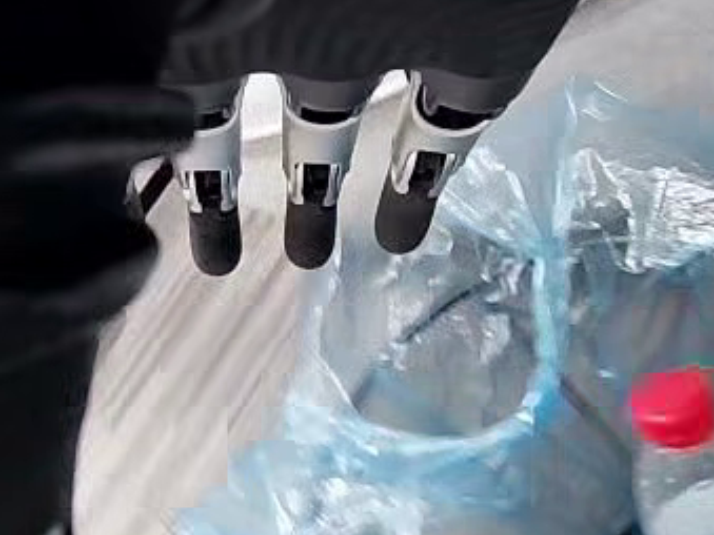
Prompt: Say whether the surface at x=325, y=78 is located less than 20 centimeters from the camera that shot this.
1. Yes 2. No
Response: 1. Yes

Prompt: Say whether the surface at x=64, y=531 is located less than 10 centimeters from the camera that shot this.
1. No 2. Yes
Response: 2. Yes

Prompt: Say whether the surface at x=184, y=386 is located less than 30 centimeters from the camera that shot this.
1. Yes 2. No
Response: 2. No

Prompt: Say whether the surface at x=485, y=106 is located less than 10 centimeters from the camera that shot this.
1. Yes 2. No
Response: 2. No

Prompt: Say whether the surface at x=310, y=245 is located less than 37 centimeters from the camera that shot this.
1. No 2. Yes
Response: 2. Yes

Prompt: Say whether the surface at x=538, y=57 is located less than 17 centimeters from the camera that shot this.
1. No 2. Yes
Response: 2. Yes

